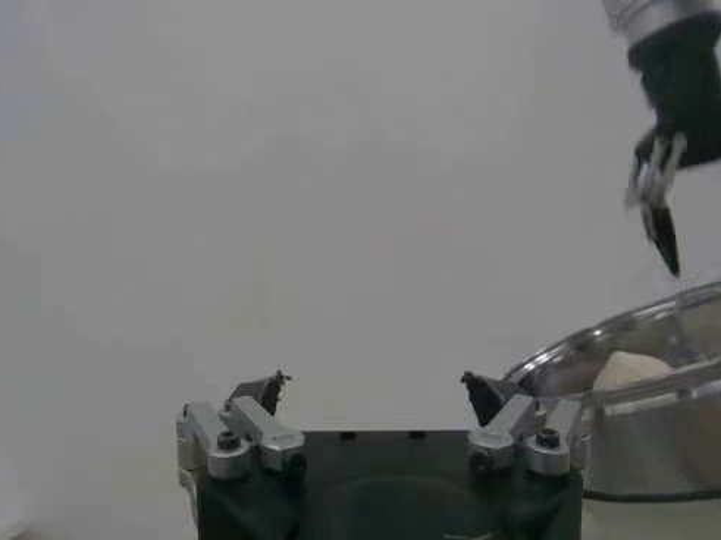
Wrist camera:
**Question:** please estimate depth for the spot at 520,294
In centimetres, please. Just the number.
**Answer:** 71.8

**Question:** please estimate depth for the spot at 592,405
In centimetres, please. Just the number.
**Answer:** 30.5

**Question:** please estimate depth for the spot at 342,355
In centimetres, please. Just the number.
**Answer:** 69.5

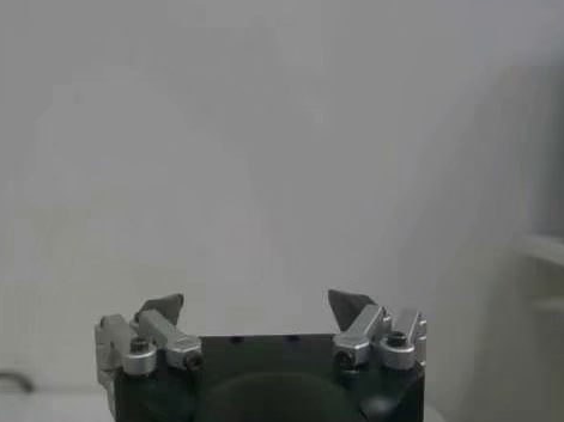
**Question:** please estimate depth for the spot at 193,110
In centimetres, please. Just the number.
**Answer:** 45.4

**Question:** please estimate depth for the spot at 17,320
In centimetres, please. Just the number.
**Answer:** 45.6

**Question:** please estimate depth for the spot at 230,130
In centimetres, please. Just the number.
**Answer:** 46.5

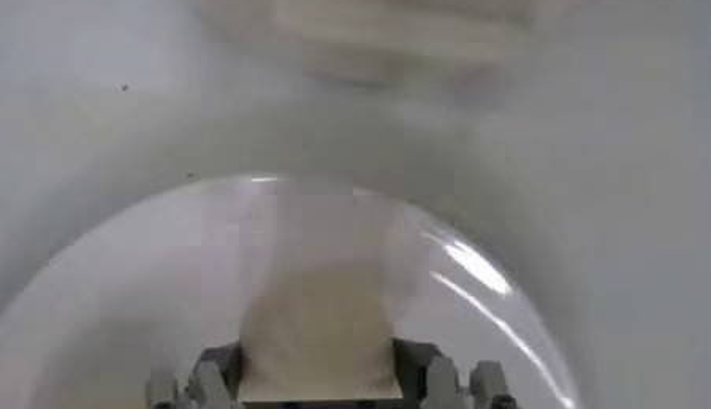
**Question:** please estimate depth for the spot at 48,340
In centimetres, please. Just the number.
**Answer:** 23.1

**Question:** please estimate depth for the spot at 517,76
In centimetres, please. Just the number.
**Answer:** 31.6

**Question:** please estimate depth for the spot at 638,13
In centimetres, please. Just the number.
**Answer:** 33.5

